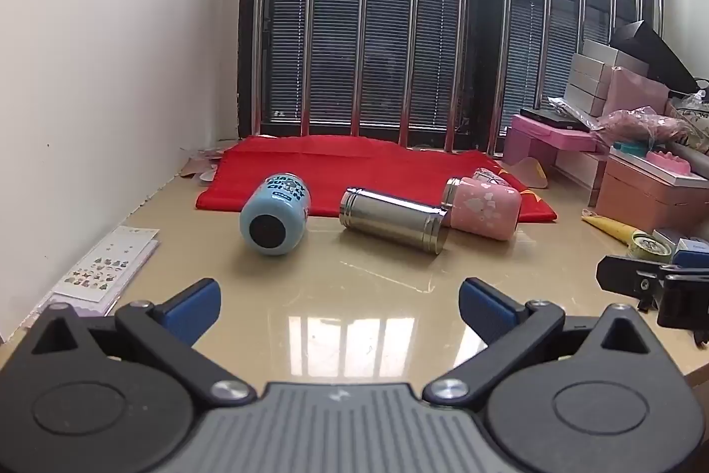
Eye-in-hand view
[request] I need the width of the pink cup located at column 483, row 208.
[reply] 3.1 inches
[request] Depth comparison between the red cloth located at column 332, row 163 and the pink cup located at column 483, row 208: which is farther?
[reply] the red cloth
